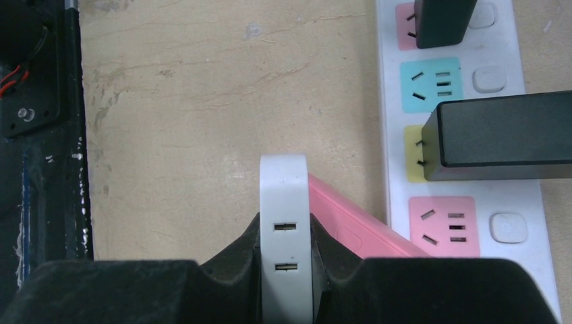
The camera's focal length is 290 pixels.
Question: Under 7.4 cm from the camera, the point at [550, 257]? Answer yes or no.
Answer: no

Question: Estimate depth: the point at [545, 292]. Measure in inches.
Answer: Close to 5.5 in.

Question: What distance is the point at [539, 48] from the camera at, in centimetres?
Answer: 19.2 cm.

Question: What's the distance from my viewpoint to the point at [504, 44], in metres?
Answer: 0.169 m, roughly.

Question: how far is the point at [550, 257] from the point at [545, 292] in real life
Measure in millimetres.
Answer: About 17 mm.

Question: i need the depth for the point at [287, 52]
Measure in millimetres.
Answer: Somewhere near 238 mm.

